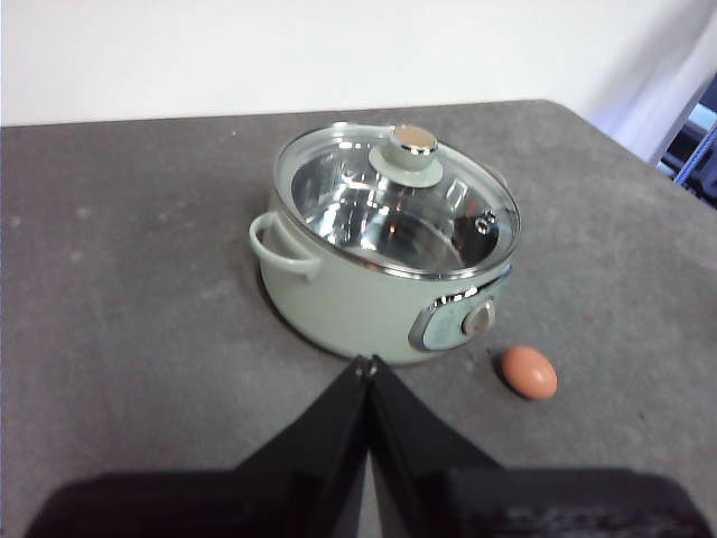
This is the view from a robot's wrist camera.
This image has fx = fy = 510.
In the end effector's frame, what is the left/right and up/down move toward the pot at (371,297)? 0.4cm to the right, 9.4cm down
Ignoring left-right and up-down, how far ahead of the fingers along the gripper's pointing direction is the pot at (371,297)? 26.4cm
